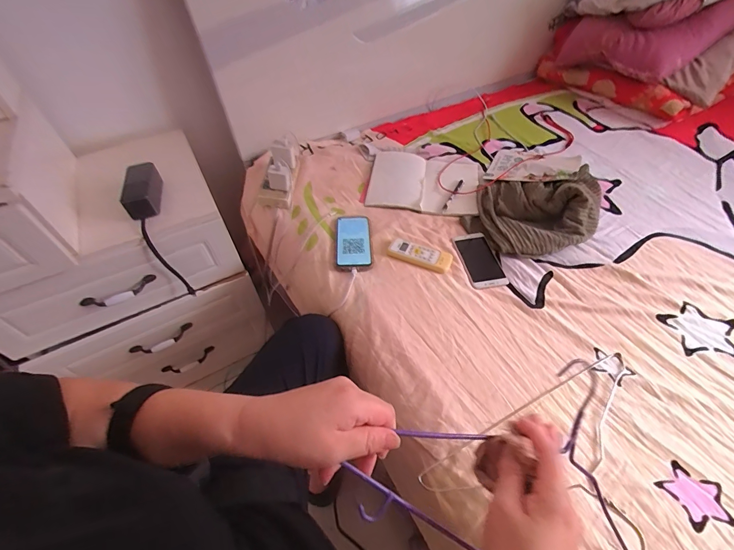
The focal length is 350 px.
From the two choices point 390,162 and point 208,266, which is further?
point 390,162

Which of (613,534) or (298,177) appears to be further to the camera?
(298,177)

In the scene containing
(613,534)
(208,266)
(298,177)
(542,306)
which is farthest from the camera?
(298,177)

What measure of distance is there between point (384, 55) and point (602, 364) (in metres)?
0.944

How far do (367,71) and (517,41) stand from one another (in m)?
0.570

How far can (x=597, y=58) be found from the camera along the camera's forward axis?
102.0cm

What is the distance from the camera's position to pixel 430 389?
1.860ft

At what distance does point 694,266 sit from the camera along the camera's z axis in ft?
2.286

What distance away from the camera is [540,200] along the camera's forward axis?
76.1 cm

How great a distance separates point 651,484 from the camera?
1.560ft

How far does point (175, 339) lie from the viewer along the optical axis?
826 mm

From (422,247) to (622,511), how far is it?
516 millimetres

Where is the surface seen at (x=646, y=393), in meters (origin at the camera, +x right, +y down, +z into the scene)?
(0.435, 0.184, 0.550)

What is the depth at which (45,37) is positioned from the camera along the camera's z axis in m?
0.736

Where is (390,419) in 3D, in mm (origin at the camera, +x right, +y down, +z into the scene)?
(20, 122, 299)

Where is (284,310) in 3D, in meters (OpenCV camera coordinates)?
(-0.221, 0.094, 0.943)

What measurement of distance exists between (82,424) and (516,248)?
2.285 feet

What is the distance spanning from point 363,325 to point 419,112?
807 millimetres

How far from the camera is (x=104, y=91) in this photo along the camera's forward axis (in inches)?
34.60

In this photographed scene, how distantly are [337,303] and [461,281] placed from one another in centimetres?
25.0

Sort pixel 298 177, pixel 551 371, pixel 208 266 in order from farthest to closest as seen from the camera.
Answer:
pixel 298 177 > pixel 208 266 > pixel 551 371

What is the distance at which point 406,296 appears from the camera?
2.227ft

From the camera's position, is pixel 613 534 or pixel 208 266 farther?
pixel 208 266
